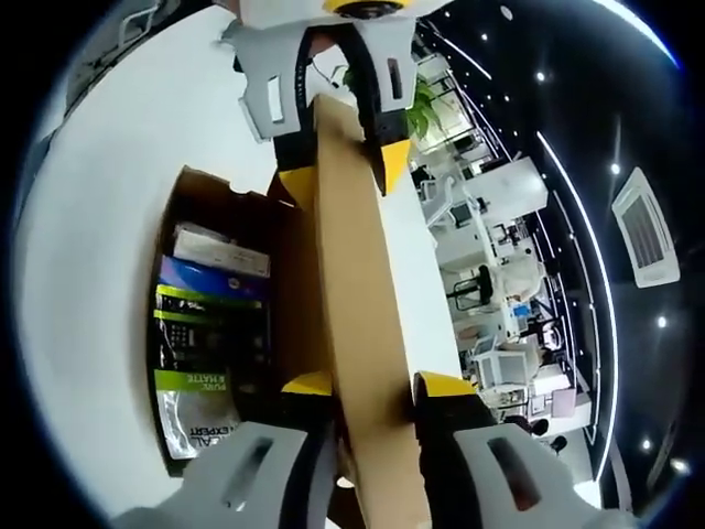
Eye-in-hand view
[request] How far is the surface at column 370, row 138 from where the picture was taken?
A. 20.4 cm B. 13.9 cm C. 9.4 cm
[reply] B
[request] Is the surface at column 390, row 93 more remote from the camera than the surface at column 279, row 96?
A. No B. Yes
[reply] B
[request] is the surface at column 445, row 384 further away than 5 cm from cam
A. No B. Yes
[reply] B
